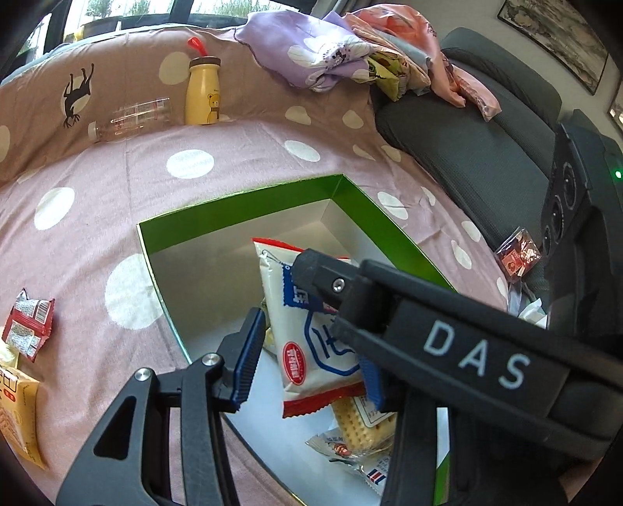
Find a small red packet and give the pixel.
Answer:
(520, 255)

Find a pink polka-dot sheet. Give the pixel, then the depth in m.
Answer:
(234, 156), 0.311 m

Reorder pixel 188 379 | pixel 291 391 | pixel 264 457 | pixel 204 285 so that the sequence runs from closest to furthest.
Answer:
pixel 188 379 < pixel 291 391 < pixel 264 457 < pixel 204 285

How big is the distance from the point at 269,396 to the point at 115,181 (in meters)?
0.294

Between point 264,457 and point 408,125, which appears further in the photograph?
point 408,125

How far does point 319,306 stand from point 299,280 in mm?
21

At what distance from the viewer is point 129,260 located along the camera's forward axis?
0.557 feet

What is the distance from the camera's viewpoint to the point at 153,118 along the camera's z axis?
29.2 cm

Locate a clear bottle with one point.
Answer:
[132,119]

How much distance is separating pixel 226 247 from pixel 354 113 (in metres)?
0.603

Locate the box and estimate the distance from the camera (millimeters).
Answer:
[241,199], 175 millimeters

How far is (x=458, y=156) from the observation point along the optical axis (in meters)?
0.549

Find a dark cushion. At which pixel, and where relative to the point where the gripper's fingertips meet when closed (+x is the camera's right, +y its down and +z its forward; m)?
(467, 148), offset (0.451, -0.342, 0.404)

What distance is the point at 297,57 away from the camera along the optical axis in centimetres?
35.2

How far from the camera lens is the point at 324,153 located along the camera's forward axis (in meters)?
0.421

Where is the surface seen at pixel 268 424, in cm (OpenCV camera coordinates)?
(-3.1, 12.2, 13.7)

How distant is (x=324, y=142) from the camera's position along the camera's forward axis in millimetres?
462

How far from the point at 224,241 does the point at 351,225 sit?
0.436ft

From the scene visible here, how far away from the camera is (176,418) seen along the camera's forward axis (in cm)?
11.6

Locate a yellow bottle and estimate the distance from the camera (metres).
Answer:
[203, 93], 0.321 metres

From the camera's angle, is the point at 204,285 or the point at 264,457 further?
the point at 204,285

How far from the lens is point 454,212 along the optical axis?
0.539 meters

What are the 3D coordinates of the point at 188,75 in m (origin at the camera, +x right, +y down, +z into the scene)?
(-0.232, -0.335, 0.306)
